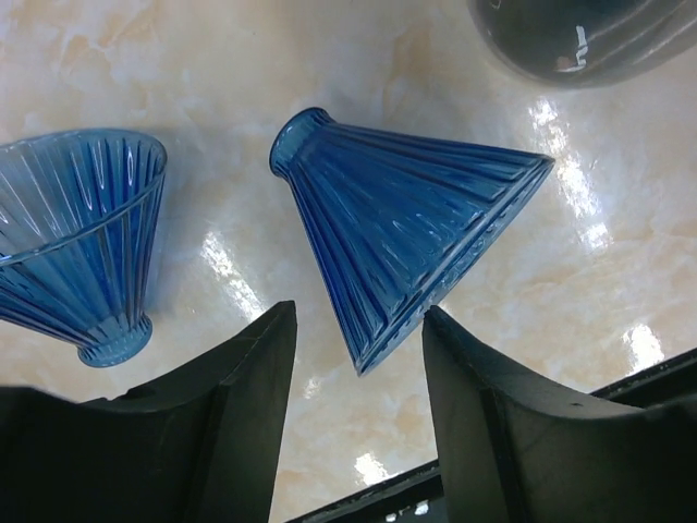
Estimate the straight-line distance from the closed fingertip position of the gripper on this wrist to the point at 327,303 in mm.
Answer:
52

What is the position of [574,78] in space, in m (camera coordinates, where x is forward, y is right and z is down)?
(0.167, 0.087, -0.073)

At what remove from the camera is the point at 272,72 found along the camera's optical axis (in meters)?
0.171

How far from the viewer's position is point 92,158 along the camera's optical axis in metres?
0.181

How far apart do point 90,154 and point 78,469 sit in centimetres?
17.6

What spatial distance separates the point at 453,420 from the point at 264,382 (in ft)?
0.150

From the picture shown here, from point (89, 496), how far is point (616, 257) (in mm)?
206

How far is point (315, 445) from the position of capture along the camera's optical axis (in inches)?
8.80

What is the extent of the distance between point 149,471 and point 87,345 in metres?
0.145

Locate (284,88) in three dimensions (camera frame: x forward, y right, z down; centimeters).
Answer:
(17.3, -2.8, -7.1)

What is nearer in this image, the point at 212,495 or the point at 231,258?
the point at 212,495

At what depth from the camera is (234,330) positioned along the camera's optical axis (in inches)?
8.11

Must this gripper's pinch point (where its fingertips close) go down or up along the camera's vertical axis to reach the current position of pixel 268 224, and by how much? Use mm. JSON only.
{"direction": "up", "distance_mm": 36}

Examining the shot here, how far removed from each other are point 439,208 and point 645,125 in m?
0.116

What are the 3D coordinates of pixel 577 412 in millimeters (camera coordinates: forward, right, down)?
(60, 32, 21)

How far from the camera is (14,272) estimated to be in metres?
0.120

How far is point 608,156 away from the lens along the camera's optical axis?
175 mm

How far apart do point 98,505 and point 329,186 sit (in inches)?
4.36

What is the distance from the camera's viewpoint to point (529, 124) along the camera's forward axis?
0.173 meters

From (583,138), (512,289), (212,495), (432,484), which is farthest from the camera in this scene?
(432,484)

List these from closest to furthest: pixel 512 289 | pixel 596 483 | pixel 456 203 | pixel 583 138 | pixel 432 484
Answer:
pixel 596 483 → pixel 456 203 → pixel 583 138 → pixel 512 289 → pixel 432 484

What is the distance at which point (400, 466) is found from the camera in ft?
0.739

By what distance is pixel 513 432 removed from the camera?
60 millimetres

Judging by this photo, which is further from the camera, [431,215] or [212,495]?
[431,215]

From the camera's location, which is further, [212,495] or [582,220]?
[582,220]

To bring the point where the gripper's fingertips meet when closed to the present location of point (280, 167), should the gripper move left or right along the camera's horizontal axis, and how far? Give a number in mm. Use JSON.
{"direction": "left", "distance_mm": 28}

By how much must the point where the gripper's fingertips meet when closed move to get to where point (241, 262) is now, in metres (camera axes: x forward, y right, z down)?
(0.046, -0.053, -0.019)
